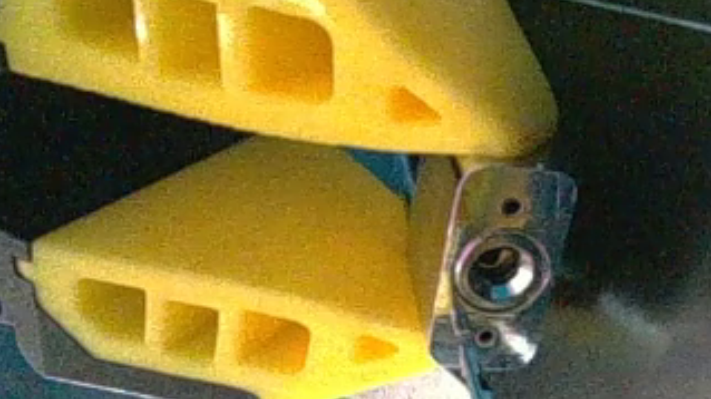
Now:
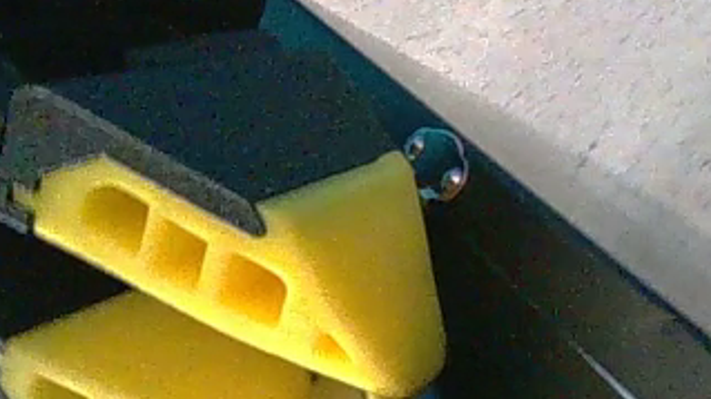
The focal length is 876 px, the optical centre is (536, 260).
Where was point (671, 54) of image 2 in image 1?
out of view
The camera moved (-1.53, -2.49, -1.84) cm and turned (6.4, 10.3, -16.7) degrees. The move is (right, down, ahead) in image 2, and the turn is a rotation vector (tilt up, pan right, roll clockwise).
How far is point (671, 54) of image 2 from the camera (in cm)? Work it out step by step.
Same point in image 1: out of view, so can't triangulate
Estimated depth ≈ 39.4 cm
